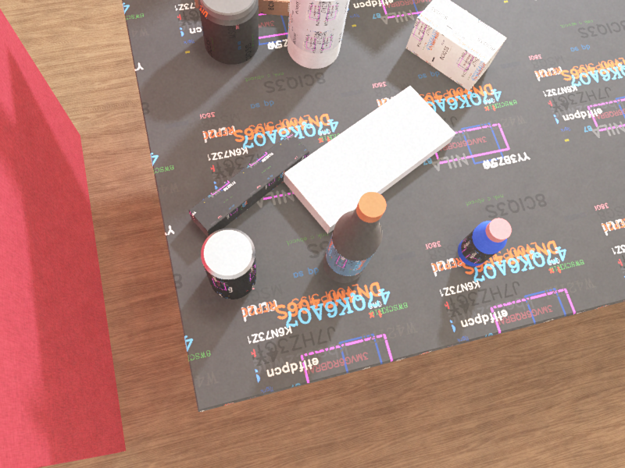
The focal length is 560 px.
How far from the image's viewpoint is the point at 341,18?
0.830 meters

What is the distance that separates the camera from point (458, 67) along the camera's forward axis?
905 millimetres

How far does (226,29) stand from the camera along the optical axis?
82.4 centimetres

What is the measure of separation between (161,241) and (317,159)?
932 mm

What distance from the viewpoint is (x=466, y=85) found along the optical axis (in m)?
0.925

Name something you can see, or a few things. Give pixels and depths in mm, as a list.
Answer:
- box (368, 157): 842 mm
- can (230, 263): 678 mm
- bottle (484, 242): 757 mm

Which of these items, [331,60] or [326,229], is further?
[331,60]

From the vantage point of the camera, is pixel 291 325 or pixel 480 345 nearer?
pixel 291 325

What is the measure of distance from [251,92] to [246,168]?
157mm

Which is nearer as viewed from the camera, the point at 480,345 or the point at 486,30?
the point at 486,30

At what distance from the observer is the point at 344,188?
0.822m

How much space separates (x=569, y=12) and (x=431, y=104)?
33.7 cm

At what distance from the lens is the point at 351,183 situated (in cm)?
82.6

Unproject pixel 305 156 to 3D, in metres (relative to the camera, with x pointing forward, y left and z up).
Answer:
(0.835, 0.011, 0.116)

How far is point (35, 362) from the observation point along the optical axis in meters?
0.968

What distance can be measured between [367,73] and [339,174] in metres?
0.210

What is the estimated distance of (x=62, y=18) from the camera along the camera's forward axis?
1.859 metres

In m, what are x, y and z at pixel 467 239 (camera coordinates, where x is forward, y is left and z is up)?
(0.799, -0.222, -0.008)
